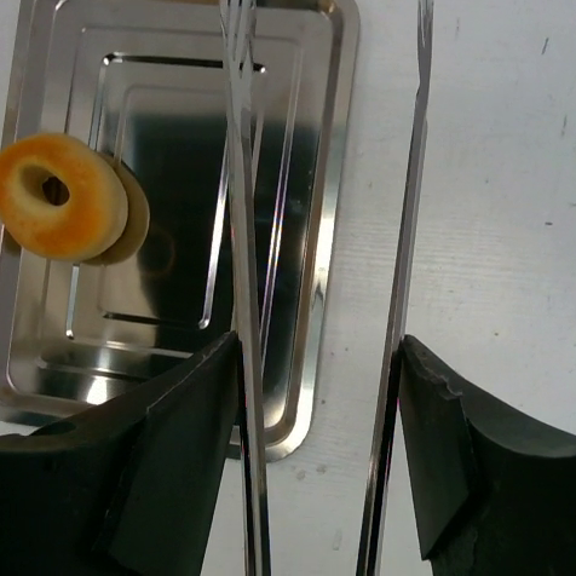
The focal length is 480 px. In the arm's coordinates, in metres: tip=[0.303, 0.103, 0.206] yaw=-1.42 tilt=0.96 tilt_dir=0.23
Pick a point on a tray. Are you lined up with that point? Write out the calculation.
Tray: pixel (119, 73)
Going straight down, the gripper lands at: (357, 334)
Error right in the image ~ -0.184 m
Error up in the image ~ 0.197 m
Image right, in the arm's axes = (cos(yaw), sin(yaw)) = (cos(-1.42), sin(-1.42)) = (0.150, -0.989)
Image up, in the arm's axes = (-sin(yaw), cos(yaw)) = (0.989, 0.150)
Move = error right * image right + error up * image up = -0.184 * (0.150, -0.989) + 0.197 * (0.989, 0.150) = (0.167, 0.212) m
Target = tip + move = (0.303, 0.103) + (0.167, 0.212) = (0.470, 0.315) m
Distance to move = sqrt(0.167**2 + 0.212**2) = 0.270 m
Lined up (within 0.02 m)? 0.270 >= 0.02, so no
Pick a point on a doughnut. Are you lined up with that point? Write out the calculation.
Doughnut: pixel (61, 201)
Going straight down, the gripper lands at: (357, 334)
Error right in the image ~ -0.211 m
Error up in the image ~ 0.092 m
Image right, in the arm's axes = (cos(yaw), sin(yaw)) = (cos(-1.42), sin(-1.42)) = (0.150, -0.989)
Image up, in the arm's axes = (-sin(yaw), cos(yaw)) = (0.989, 0.150)
Move = error right * image right + error up * image up = -0.211 * (0.150, -0.989) + 0.092 * (0.989, 0.150) = (0.059, 0.222) m
Target = tip + move = (0.303, 0.103) + (0.059, 0.222) = (0.362, 0.325) m
Distance to move = sqrt(0.059**2 + 0.222**2) = 0.230 m
Lined up (within 0.02 m)? 0.230 >= 0.02, so no
